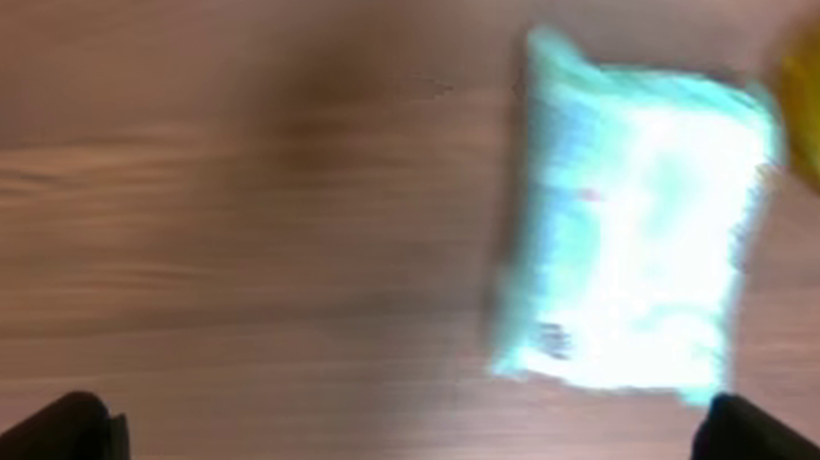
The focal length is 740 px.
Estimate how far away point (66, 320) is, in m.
0.297
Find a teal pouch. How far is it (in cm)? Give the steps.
Location: (651, 139)
Edges: (525, 201), (751, 237)
Apparent size = sqrt((751 - 525)^2 + (237 - 201)^2) = 229 px
Actual size: about 7.1 cm
Depth = focal length * actual size / apparent size = 740 * 7.1 / 229 = 22.9 cm
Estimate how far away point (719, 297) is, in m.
0.244
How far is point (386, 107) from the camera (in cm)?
26.1
